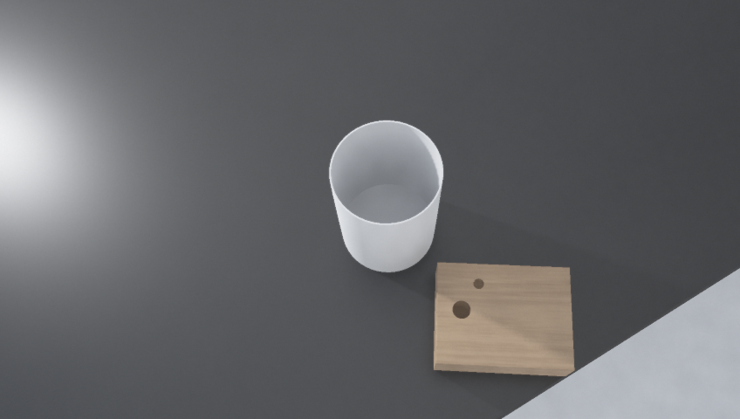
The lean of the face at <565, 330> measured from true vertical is 90 degrees.
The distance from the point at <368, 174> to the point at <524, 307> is 7 inches.
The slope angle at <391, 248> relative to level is 90 degrees.
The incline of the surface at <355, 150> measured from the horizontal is 90 degrees.
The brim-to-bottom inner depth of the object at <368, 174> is 4 inches.
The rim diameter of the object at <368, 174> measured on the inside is 3 inches.
